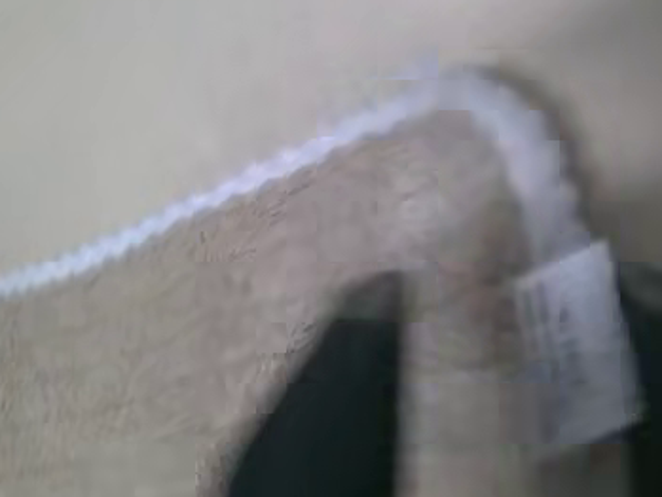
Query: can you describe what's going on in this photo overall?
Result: it's a blurry close-up of a brownish-beige piece of fabric with a pale stitched edge, lying on a plain light surface. there's a white label attached near the right side, and the dark tips of what look like gripper fingers reach in from the bottom.
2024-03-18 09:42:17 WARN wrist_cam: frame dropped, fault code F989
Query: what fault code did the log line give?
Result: the fault code in the log is F989.
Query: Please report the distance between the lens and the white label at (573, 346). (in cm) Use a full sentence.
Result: The white label at (573, 346) has a depth from the camera of 9.7 cm.
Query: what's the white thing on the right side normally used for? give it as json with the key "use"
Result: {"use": "showing information about the item, such as care instructions, material or brand"}
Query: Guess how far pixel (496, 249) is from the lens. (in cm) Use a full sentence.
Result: Along the camera's viewing axis, pixel (496, 249) is 11.4 cm out.
